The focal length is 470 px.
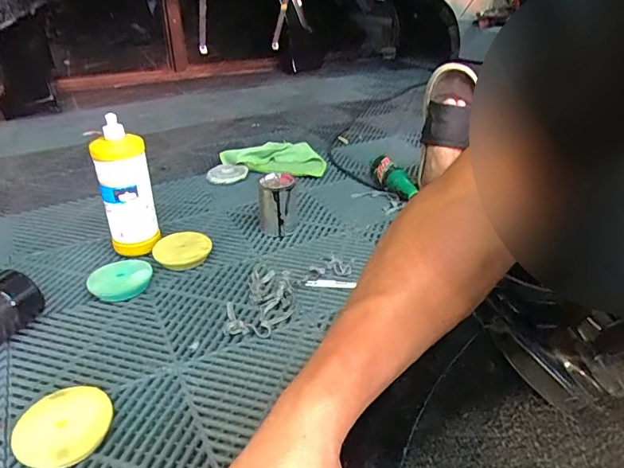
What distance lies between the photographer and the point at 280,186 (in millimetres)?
883

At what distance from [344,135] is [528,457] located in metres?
1.085

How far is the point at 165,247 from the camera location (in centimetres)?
81.5

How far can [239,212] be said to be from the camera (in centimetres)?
97.0

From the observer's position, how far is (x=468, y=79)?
0.923 metres

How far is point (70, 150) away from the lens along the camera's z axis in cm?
126.5

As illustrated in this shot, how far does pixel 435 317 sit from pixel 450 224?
0.201 feet

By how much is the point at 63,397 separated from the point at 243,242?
1.336 ft

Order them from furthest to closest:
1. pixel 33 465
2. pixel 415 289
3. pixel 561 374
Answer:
pixel 33 465
pixel 561 374
pixel 415 289

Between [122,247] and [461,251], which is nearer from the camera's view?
[461,251]

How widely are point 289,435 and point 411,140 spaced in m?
1.163

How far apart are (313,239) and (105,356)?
0.407m

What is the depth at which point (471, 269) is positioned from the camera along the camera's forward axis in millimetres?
312

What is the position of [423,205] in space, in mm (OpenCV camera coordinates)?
(77, -19, 326)

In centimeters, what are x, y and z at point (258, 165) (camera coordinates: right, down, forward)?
(-12.7, -16.1, 112.0)

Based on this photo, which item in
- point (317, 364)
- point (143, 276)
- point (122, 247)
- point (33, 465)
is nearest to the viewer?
point (317, 364)

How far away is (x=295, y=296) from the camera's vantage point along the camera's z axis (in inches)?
28.86

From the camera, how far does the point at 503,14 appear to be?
2.086 meters

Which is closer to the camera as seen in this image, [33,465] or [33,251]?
[33,465]

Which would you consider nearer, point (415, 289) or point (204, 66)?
point (415, 289)

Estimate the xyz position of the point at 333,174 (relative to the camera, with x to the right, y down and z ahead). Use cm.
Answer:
(5.1, -13.9, 111.0)

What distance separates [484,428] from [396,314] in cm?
13.8

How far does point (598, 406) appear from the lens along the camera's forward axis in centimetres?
35.3
